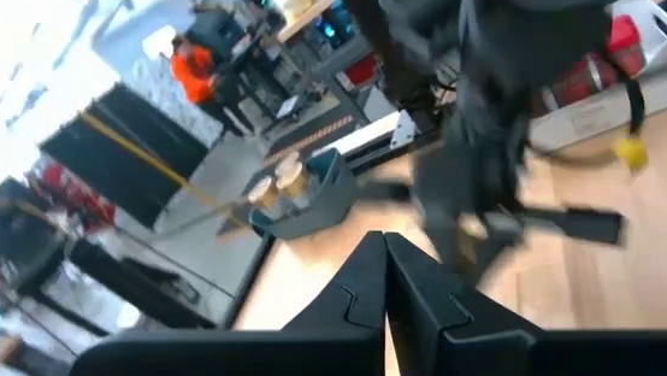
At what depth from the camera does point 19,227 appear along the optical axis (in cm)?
265.8

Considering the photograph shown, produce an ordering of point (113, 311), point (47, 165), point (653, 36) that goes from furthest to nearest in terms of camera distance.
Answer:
1. point (47, 165)
2. point (113, 311)
3. point (653, 36)

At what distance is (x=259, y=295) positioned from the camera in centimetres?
70.6

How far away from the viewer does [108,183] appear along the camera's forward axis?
466.6 cm

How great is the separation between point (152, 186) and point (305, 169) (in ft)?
15.618

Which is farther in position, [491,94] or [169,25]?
[169,25]

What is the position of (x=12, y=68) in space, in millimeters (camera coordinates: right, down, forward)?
(-3306, -1237, 4063)

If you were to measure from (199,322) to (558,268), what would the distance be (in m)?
2.157

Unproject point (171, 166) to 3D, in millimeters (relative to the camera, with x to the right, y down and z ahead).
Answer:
(-2067, -271, 5033)

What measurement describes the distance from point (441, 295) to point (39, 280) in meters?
3.413

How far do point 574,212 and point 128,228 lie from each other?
204.78 inches

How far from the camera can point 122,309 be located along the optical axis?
321.2cm

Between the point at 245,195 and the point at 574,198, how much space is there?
378.6 centimetres

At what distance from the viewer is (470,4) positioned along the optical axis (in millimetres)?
214

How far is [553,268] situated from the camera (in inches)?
14.63

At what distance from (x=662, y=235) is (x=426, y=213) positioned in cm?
22.3

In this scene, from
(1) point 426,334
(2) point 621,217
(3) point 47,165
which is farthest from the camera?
(3) point 47,165

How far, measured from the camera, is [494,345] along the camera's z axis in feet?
0.135

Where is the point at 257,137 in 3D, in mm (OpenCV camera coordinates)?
(-983, -648, 5073)

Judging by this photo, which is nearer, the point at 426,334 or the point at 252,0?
the point at 426,334

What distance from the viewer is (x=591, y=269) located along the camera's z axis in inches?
13.62

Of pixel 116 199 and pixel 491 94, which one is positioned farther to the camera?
pixel 116 199

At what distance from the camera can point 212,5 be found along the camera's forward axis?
183.52 inches
